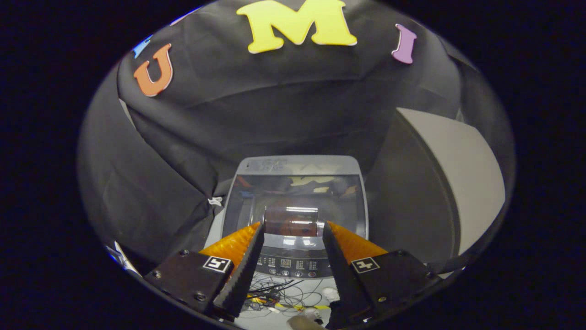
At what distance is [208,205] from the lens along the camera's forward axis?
1072mm

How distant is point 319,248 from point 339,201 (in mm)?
144

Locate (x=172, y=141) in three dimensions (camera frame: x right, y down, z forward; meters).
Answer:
(-0.740, -0.173, 0.625)

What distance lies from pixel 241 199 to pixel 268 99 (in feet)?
1.431

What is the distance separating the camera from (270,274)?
26.0cm

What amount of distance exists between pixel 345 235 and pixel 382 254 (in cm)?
4.4

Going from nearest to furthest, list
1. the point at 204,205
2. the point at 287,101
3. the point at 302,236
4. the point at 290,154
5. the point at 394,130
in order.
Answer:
the point at 394,130
the point at 302,236
the point at 287,101
the point at 290,154
the point at 204,205

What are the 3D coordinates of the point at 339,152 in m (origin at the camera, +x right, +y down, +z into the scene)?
(0.244, -0.093, 0.837)

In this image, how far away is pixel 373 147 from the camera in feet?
2.637

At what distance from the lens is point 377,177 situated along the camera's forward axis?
34.6 cm

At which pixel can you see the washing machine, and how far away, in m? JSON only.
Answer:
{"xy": [295, 215], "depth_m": 0.344}

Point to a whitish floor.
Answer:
(265, 321)

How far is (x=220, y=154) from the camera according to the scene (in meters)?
0.804

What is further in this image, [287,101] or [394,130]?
[287,101]

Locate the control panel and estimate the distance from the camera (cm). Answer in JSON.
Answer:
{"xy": [293, 265], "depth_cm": 27.0}

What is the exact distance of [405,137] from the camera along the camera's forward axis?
0.214 meters

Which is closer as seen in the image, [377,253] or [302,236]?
[377,253]

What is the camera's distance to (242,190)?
39.8cm

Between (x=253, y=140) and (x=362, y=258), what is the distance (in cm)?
74.0

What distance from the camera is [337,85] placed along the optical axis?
0.473 m
